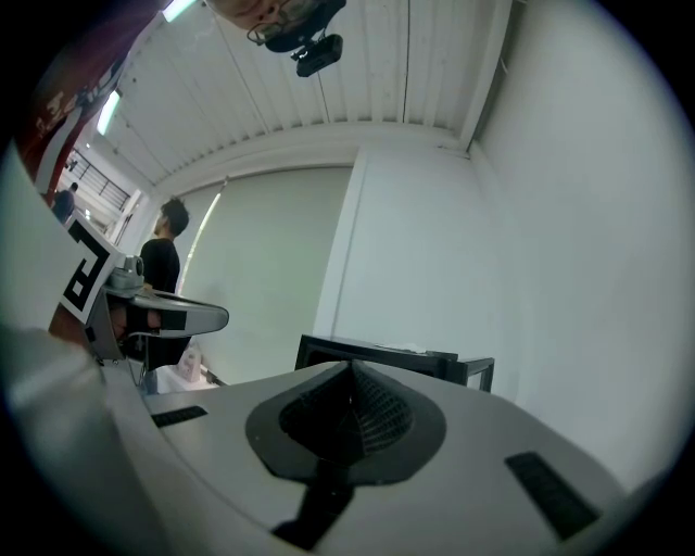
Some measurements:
Input: Could you work out the distance between the spot at (362, 200) and the point @ (380, 355)? Reply in plain English.
Output: Around 107.7cm.
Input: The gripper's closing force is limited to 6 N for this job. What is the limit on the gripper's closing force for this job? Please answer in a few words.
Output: 6 N
Input: Where along the depth axis is the point @ (380, 355), counting from the camera? Reply in plain English.
Output: Estimated at 37.3cm.
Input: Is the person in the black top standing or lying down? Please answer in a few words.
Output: Standing
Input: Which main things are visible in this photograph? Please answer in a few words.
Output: People, a gripper, a printed marker, walls, ceiling lights
Input: how much deeper in the frame is the spot at (338, 174) than the spot at (469, 182)
Reply in plain English.
Output: Depth difference is 40.1cm.
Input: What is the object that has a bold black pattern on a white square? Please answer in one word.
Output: Marker
